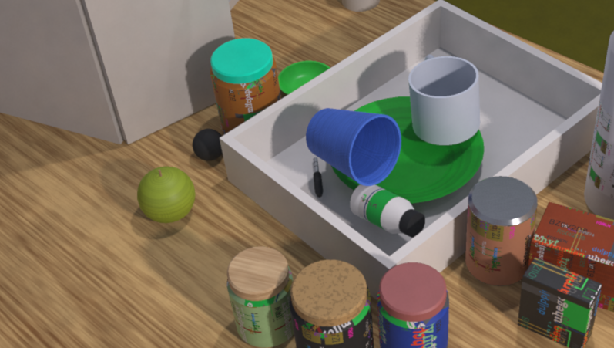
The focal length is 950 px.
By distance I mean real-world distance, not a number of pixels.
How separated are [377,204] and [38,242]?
429 millimetres

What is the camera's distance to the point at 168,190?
115.3 centimetres

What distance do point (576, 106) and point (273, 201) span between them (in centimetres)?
41.7

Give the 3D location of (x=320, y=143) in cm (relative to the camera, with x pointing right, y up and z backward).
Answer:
(1.6, 3.7, -113.3)

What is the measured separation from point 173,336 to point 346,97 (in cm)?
42.0

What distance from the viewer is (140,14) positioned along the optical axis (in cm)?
119.7

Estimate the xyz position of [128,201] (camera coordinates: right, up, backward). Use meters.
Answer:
(-0.230, -0.036, -1.231)

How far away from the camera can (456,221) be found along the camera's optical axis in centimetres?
106.8

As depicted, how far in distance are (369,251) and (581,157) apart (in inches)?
13.72

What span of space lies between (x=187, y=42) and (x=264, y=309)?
42.8 centimetres

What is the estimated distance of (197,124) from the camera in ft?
4.353

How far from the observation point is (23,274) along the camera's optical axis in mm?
1159

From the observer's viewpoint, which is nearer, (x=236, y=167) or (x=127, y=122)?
(x=236, y=167)

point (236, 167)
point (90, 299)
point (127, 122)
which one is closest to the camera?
point (90, 299)

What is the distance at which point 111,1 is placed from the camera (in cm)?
116.2

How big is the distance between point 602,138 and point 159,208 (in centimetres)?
52.4

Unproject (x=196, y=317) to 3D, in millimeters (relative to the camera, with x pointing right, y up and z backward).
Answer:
(-127, -164, -1089)

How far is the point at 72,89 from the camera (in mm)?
1271

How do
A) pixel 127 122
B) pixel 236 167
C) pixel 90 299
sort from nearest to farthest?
1. pixel 90 299
2. pixel 236 167
3. pixel 127 122

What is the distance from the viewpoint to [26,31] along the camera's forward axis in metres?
1.228

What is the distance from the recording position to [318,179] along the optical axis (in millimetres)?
1210
